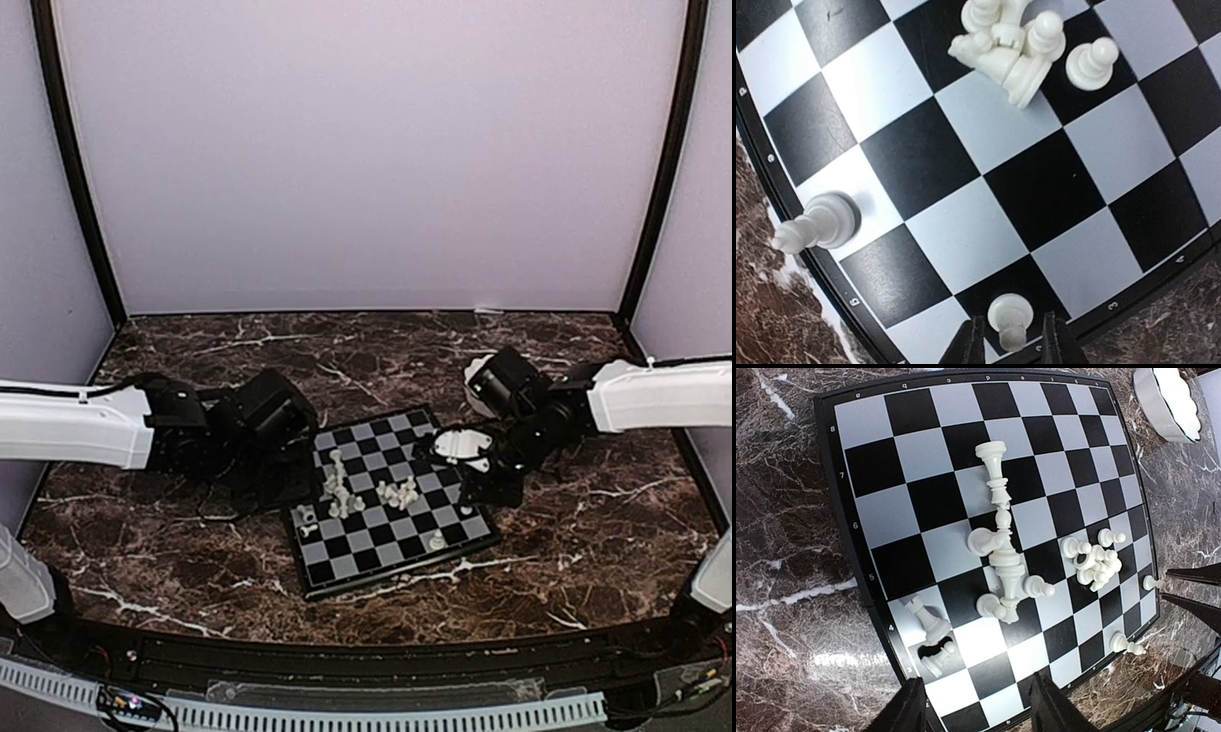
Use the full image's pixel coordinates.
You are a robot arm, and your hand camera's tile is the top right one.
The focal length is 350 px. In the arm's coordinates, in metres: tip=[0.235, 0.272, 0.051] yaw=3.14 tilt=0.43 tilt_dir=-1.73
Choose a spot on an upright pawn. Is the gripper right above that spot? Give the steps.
Upright pawn: pixel (1008, 317)
Going straight down, the gripper lands at: (1012, 324)
Offset right in the image ≈ -0.001 m
Offset up in the image ≈ -0.002 m
Image right, in the arm's axes = (cos(yaw), sin(yaw)) = (cos(3.14), sin(3.14)) = (-1.000, 0.002)
Image up, in the arm's axes = (-sin(yaw), cos(yaw)) = (-0.002, -1.000)
Move = offset right · image right + offset up · image up = -0.001 · (-1.000, 0.002) + (-0.002) · (-0.002, -1.000) = (0.001, 0.002) m
New position = tip + move = (0.235, 0.272) + (0.001, 0.002) = (0.236, 0.274) m
Distance to move = √(0.001² + 0.002²) = 0.002 m
Lined up (within 0.02 m)? 0.002 < 0.02, so yes
